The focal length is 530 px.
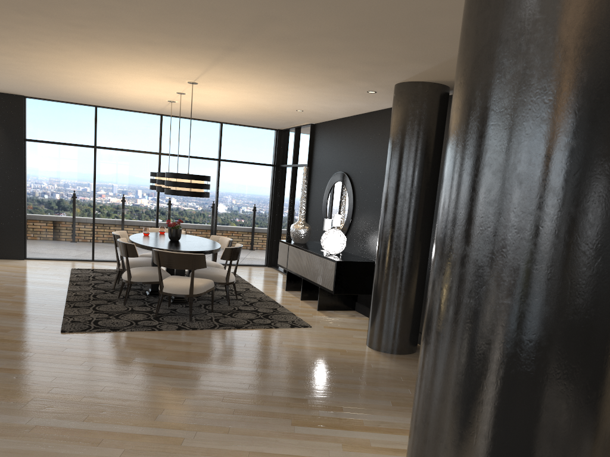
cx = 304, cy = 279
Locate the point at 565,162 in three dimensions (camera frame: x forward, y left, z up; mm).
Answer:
(1273, -631, 281)

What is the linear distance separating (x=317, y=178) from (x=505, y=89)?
7599mm

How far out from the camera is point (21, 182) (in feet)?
29.0

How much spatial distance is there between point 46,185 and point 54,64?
12.3 ft

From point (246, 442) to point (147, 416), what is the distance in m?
0.75

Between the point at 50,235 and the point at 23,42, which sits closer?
the point at 23,42

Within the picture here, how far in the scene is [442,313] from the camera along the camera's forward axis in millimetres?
1475

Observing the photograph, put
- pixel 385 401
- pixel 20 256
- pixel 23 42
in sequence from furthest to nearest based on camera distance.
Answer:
pixel 20 256
pixel 23 42
pixel 385 401

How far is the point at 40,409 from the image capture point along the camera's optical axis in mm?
3545

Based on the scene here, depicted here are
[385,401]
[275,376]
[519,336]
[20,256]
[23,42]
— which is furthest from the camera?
[20,256]

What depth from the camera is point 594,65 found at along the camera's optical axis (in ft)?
4.06

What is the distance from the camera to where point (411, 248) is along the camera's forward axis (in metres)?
5.32

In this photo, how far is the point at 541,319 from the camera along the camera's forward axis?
1339mm

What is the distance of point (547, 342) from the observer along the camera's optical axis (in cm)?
135

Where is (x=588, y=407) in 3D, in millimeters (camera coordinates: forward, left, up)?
(1430, -770, -351)

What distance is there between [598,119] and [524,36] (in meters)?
0.27

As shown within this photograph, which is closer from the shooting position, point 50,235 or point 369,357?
point 369,357

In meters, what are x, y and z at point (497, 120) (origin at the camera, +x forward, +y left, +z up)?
(1.31, -0.48, 0.40)

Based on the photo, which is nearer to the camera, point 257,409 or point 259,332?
point 257,409

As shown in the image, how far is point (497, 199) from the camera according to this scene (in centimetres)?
133

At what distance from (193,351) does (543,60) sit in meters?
4.28

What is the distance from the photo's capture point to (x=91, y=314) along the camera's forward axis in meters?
5.94

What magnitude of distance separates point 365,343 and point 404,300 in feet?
2.39
